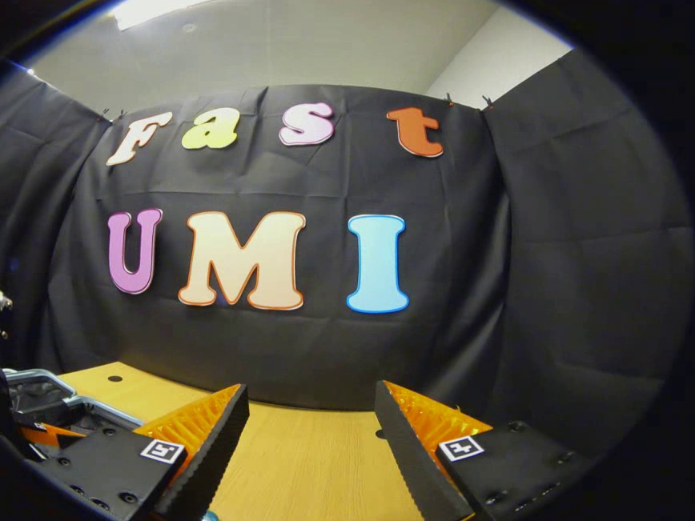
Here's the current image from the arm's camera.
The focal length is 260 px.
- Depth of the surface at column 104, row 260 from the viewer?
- Around 24.0 in.
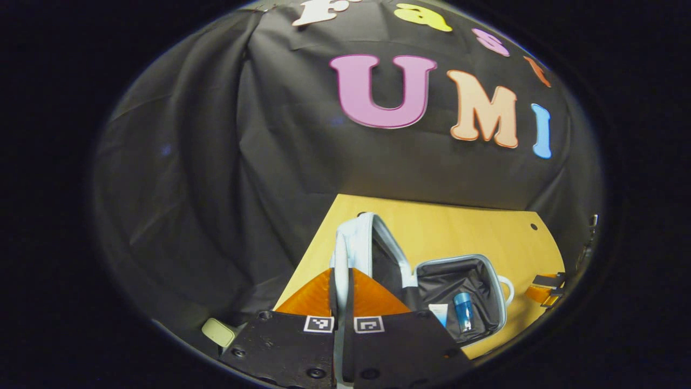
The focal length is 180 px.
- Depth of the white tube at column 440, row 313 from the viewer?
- Around 10.6 in.
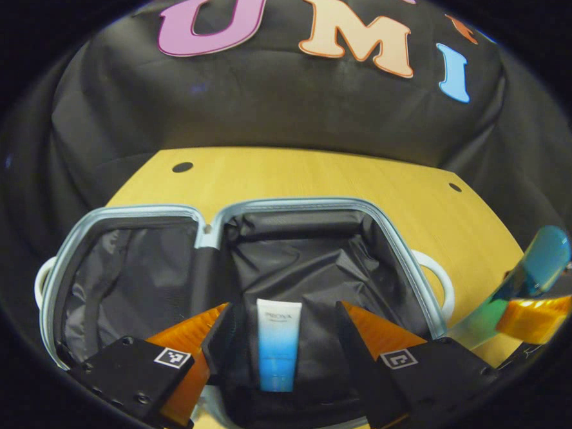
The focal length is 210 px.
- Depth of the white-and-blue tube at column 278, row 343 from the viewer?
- Around 6.8 in.
